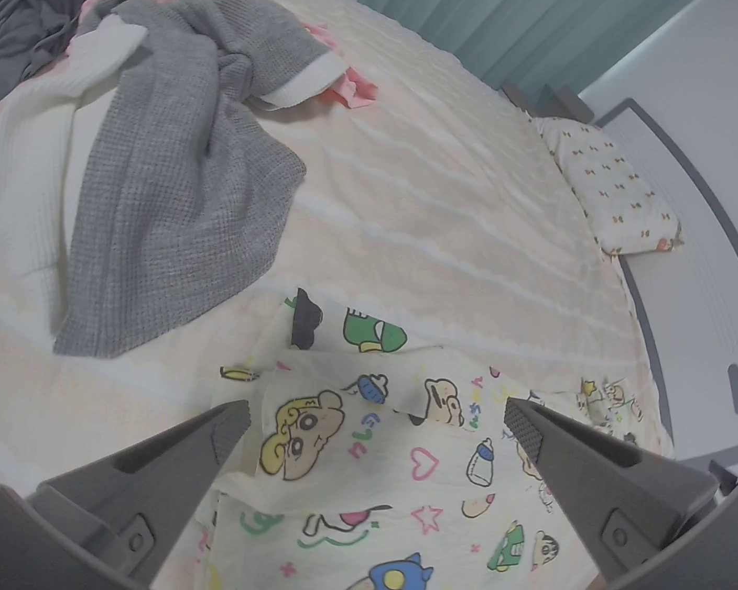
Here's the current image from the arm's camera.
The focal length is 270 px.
what depth is point (520, 359) at
=> About 260 millimetres
Not the pixel distance, the real one: how far is point (612, 198) from point (480, 148)?
=> About 622 millimetres
I want to know how far point (200, 100) is from the camera.
=> About 122 millimetres
What distance separates point (544, 290) from the camera?
=> About 345 millimetres
Any idea how far point (467, 52) is from point (544, 290)?
=> About 1310 millimetres
Estimate how far from the lens point (612, 198) is.
=> About 652 millimetres
Please report how much more distance separates the camera from point (467, 52) than from point (480, 148).
=> About 511 millimetres
